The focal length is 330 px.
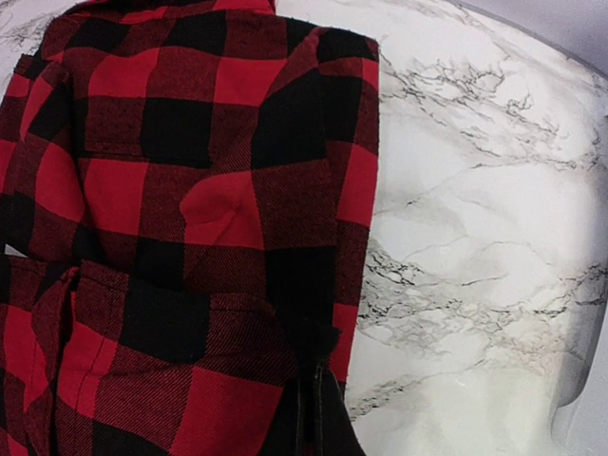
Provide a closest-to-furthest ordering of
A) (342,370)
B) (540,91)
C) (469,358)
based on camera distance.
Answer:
(342,370) → (469,358) → (540,91)

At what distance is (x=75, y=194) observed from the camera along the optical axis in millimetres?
147

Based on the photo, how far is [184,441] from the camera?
0.101m

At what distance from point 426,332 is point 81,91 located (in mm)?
235

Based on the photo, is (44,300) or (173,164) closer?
(44,300)

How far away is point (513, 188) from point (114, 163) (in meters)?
0.231

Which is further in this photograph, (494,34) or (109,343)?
(494,34)

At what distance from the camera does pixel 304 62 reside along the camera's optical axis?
133 mm

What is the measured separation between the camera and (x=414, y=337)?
151 mm

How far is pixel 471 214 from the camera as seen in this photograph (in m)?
0.164

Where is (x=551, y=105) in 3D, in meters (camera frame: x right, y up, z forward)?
(0.191, 0.090, 0.182)

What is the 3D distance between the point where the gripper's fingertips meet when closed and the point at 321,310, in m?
0.048

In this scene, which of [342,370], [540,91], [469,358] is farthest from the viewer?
[540,91]

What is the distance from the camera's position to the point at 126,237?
154mm

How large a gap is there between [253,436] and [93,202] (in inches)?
5.51

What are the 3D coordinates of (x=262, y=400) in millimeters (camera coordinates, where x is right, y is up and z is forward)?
(-12, -61, 103)

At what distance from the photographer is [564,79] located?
0.189 meters

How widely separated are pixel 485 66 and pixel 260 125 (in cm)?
17.2

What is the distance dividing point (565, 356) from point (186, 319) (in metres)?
0.219

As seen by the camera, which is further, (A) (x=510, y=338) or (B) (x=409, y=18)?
(B) (x=409, y=18)

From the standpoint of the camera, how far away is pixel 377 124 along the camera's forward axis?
15.1 cm

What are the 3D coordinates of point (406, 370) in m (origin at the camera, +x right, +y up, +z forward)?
(0.055, -0.073, 0.148)

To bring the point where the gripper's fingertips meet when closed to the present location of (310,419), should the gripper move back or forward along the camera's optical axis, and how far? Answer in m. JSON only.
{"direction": "back", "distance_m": 0.020}

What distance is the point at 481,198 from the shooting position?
0.166 m

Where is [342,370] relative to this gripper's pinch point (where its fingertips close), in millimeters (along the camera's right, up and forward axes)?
(18, -7, 31)

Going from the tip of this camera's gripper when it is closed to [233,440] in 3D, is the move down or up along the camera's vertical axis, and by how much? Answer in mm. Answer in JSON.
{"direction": "down", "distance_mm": 26}

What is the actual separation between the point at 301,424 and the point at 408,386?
99 millimetres
